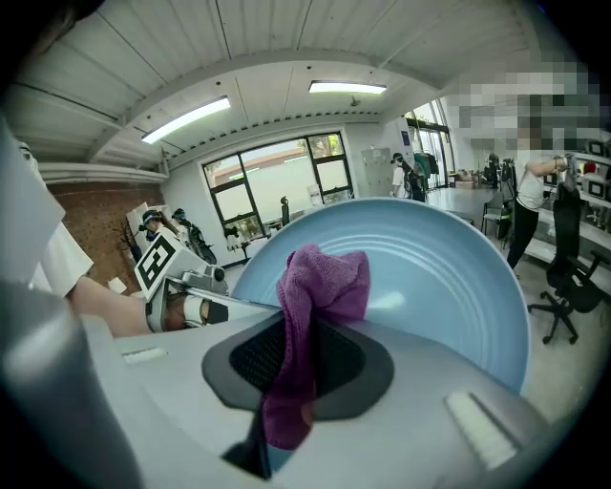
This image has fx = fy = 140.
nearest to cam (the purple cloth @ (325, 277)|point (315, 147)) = the purple cloth @ (325, 277)
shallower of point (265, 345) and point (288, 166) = point (265, 345)
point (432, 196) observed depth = 11 ft
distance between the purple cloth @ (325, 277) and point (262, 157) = 12 ft
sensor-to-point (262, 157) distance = 10 ft
